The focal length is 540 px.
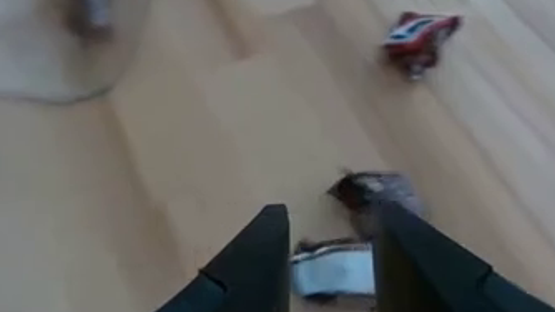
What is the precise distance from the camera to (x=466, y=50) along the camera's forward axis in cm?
31.6

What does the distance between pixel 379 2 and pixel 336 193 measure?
0.474ft

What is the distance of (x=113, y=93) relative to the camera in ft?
0.880

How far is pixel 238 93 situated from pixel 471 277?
0.709ft

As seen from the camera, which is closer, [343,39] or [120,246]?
[120,246]

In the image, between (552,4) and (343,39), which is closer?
(343,39)

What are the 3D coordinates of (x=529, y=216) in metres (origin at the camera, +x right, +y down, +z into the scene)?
(0.120, 0.029, 0.261)

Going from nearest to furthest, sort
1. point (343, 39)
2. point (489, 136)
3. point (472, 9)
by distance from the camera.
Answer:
1. point (489, 136)
2. point (343, 39)
3. point (472, 9)

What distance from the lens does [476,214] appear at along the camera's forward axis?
258 millimetres

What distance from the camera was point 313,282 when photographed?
212 millimetres

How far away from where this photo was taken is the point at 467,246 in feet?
0.815

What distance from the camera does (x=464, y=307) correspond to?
65 mm

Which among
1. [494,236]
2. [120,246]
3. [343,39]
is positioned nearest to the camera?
[120,246]

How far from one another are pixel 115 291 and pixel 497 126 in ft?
0.679

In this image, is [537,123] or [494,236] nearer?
[494,236]

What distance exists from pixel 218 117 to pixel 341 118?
6.3 centimetres

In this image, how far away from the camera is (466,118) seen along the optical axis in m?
0.289

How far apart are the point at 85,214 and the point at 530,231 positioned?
8.01 inches

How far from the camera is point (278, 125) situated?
0.888ft

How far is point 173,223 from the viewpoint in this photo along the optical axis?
0.236 m

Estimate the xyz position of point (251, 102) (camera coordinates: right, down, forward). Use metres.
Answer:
(-0.013, -0.028, 0.276)

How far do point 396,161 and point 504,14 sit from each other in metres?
0.143

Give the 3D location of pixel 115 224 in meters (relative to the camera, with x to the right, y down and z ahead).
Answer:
(-0.069, 0.029, 0.232)
